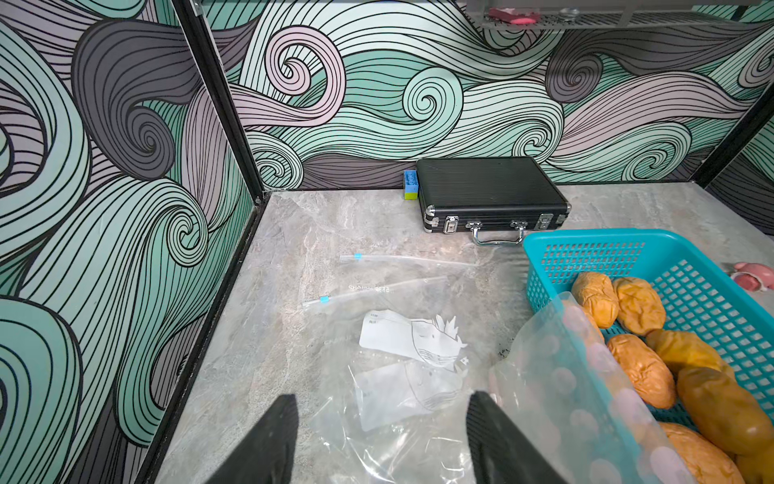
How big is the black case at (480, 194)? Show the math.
Physical size: about 30.2 cm
Edges: (418, 196), (561, 193)
Apparent size = sqrt((561 - 418)^2 + (196 - 193)^2) = 143 px
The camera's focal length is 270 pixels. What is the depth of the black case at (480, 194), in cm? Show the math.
Distance from the camera = focal length * physical size / apparent size = 270 * 30.2 / 143 = 57.0 cm
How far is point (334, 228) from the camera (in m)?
0.620
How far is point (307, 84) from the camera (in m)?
0.585
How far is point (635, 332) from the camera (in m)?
0.423
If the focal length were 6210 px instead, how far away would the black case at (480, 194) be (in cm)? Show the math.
Distance from the camera = focal length * physical size / apparent size = 6210 * 30.2 / 143 = 1311.5 cm
